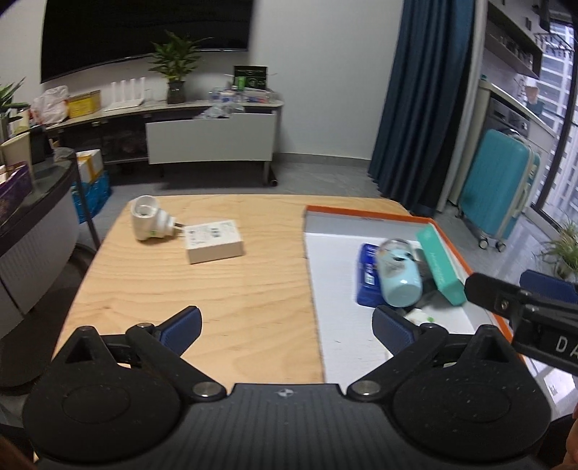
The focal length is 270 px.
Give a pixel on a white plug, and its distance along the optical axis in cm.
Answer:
[146,219], 31.6 cm

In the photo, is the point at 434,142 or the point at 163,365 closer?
the point at 163,365

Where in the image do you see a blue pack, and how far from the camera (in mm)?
(367, 275), 292 mm

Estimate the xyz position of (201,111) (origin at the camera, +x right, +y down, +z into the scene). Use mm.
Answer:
(-385, -607, 1056)

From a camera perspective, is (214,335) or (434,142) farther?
(434,142)

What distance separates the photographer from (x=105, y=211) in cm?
102.2

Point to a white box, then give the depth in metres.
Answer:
[215, 246], 0.322 metres

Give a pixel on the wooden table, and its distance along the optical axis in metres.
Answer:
[217, 286], 0.299 metres

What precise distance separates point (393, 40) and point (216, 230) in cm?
164.0

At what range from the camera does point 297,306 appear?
0.944 feet

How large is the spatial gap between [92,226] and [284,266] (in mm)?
645

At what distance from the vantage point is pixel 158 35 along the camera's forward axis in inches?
36.97

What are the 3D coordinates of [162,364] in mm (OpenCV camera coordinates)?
(-37, 34, 68)

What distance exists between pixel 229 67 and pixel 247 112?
0.423 m

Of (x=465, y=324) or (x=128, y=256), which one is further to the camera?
(x=128, y=256)

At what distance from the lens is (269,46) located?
1.165 metres

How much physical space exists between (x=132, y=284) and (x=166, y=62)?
3.936ft

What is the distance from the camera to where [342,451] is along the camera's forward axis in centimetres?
4.0

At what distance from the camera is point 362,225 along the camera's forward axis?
0.394m

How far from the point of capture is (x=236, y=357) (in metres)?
0.230

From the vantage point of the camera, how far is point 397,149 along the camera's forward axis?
1.263 m
